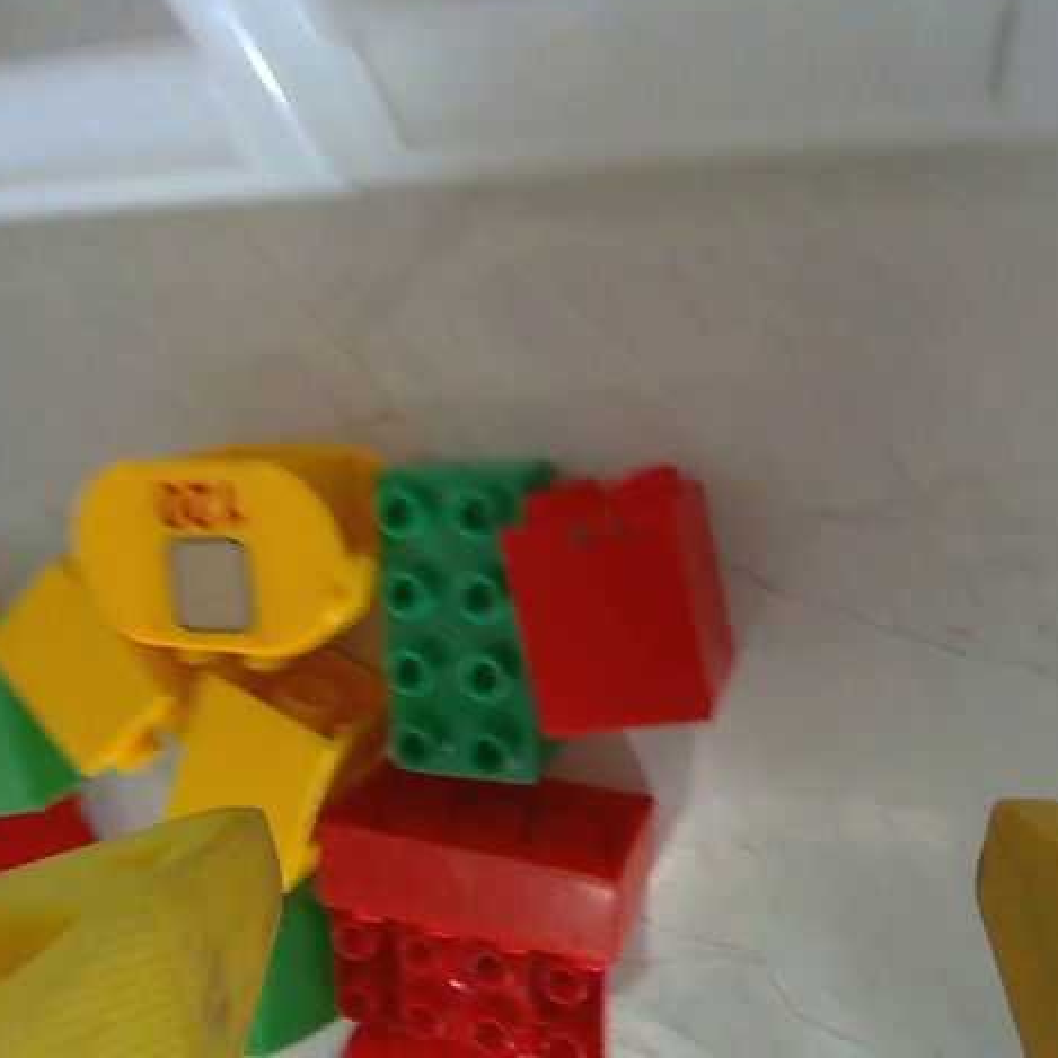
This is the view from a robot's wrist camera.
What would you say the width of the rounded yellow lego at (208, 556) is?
Roughly 4.2 cm.
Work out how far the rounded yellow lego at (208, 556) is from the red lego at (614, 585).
My estimate is 8.2 cm.
